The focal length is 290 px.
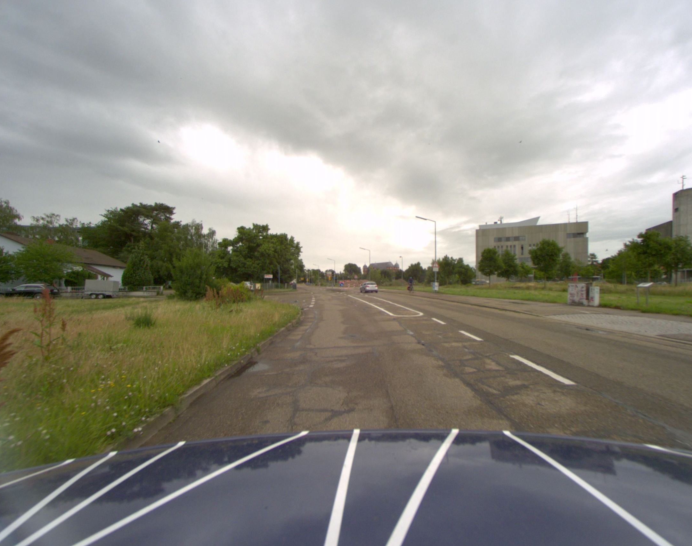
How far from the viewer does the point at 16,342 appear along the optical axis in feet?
19.8

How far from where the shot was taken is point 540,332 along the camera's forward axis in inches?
344

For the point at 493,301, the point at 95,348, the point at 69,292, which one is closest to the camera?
the point at 95,348

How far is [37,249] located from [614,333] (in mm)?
49311

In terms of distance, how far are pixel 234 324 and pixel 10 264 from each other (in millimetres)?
42471

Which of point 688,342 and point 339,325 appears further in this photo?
point 339,325

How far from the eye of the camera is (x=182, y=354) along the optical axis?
5.63 metres

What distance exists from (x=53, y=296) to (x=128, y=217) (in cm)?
4235

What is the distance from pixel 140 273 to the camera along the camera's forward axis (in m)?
36.5

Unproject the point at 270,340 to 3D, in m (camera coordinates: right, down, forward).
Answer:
(-2.00, 1.82, 7.82)

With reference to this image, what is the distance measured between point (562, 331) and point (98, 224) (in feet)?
316

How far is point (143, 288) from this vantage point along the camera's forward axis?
122 ft

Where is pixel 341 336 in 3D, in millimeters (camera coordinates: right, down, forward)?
(-100, 1939, 8837)

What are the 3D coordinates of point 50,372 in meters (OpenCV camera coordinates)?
(-4.24, 1.44, 4.33)

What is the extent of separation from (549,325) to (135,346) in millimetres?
12112

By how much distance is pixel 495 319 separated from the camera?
1183cm

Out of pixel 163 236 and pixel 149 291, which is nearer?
pixel 149 291

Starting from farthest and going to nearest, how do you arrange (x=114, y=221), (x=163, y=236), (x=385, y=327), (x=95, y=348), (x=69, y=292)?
(x=114, y=221)
(x=163, y=236)
(x=69, y=292)
(x=385, y=327)
(x=95, y=348)

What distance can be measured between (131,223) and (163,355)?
79.0 metres

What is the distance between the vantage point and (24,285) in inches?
1466

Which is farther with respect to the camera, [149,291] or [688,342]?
[149,291]

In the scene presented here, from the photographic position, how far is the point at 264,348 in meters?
7.04

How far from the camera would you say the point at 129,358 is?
5.16 metres
